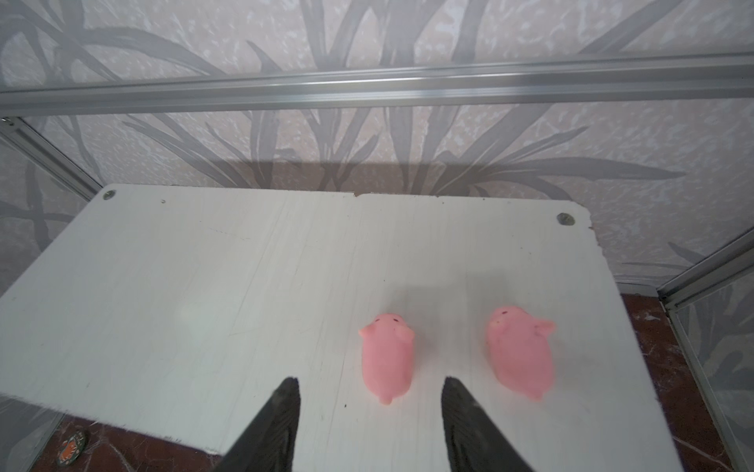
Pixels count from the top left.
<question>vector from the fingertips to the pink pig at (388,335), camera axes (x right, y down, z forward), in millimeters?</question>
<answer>(14, 3, 61)</answer>
